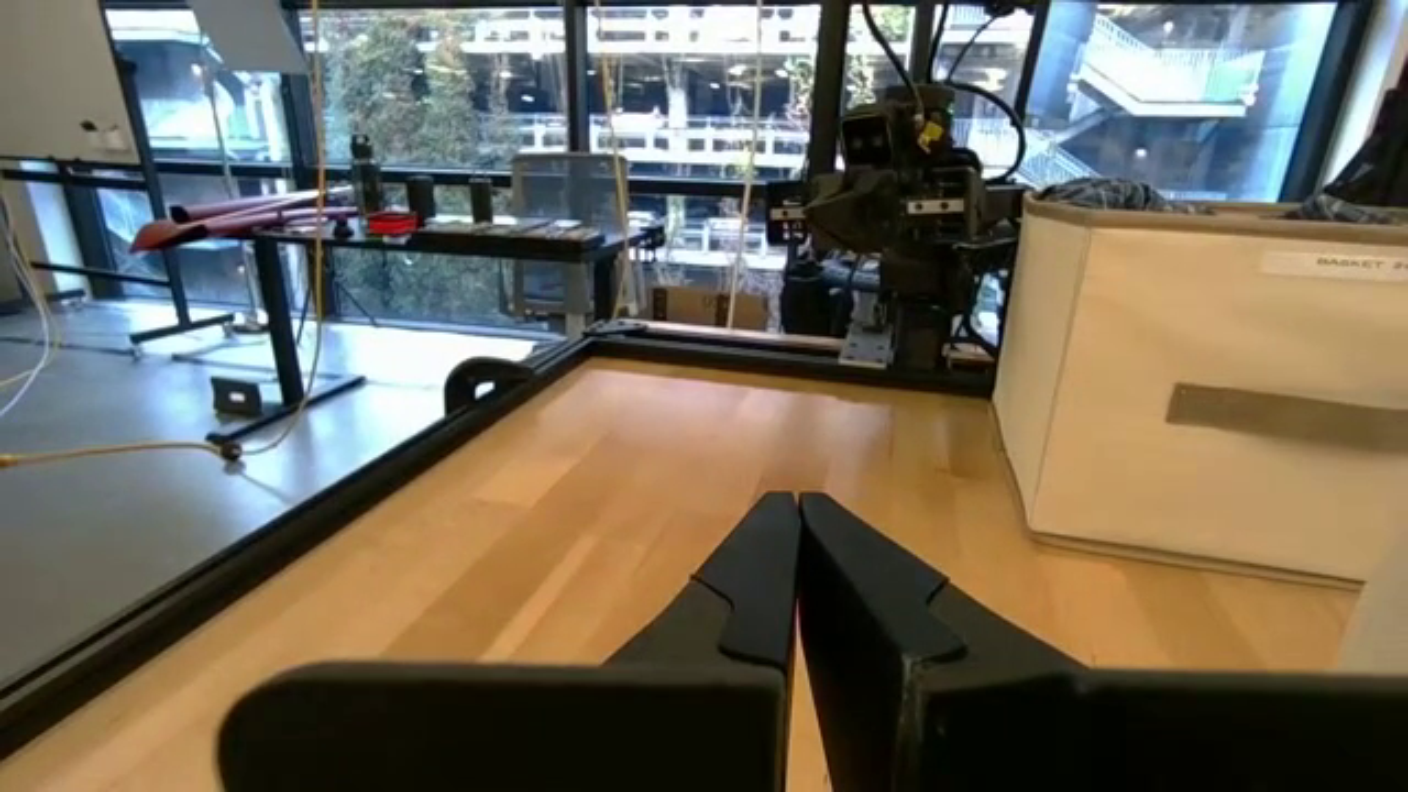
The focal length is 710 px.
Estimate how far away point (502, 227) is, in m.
2.354
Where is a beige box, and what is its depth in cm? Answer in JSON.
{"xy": [1200, 399], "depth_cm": 41.6}
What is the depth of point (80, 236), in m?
4.112
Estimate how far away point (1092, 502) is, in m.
0.456
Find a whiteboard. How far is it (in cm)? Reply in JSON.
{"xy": [60, 89], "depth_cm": 357.8}
